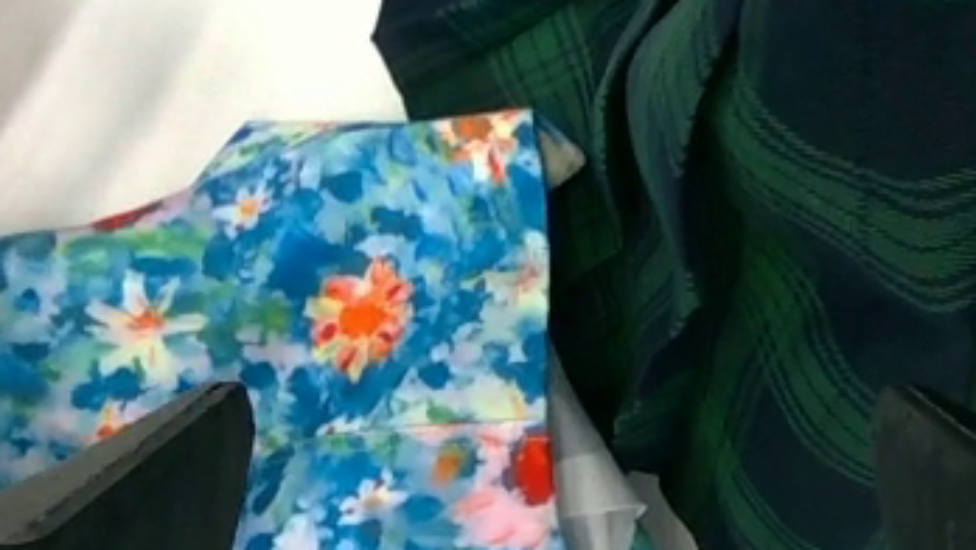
Operator: Does a rightward nudge carry the skirt at (337, 425) toward the centre or away from the centre of the image?
Robot: toward the centre
Operator: Annotating this image, I draw a line starting at the skirt at (337, 425) and ending at the gripper. Does it head right or left?
Robot: right
